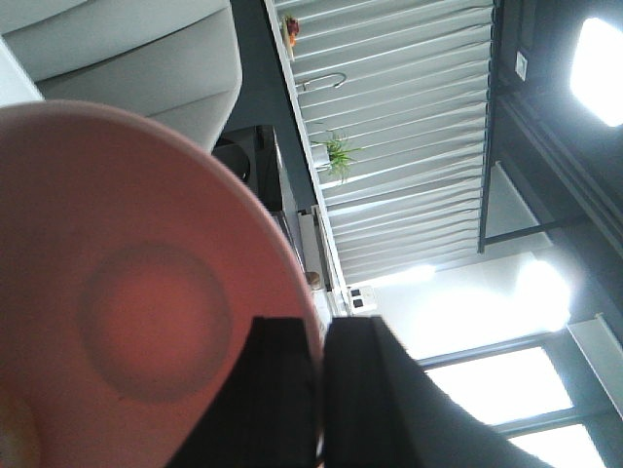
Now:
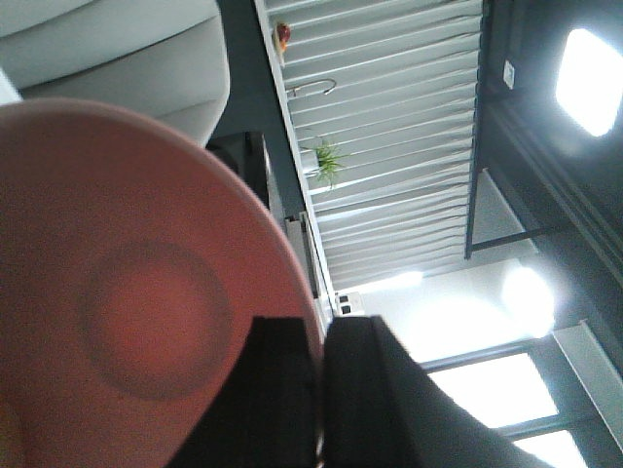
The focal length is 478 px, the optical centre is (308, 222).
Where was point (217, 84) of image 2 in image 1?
[229, 75]
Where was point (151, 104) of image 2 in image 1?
[161, 97]
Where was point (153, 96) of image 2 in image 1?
[163, 89]
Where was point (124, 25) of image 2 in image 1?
[133, 18]
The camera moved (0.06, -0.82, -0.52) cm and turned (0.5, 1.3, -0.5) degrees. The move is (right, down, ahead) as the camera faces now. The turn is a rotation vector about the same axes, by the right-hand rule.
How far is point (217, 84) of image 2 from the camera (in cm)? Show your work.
Same point in image 1: (229, 75)
Lens distortion: small
Without the rotation = (229, 75) rotated by (-0.5, -1.3, 0.5) degrees = (219, 78)
Parallax in y = 78 - 84 = -6 px, too small to triangulate
Estimated depth: about 105.0 cm
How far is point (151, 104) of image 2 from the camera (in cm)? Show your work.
Same point in image 1: (161, 97)
Lens distortion: small
Without the rotation = (161, 97) rotated by (-0.5, -1.3, 0.5) degrees = (150, 99)
Parallax in y = 99 - 104 = -5 px, too small to triangulate
Estimated depth: about 101.2 cm
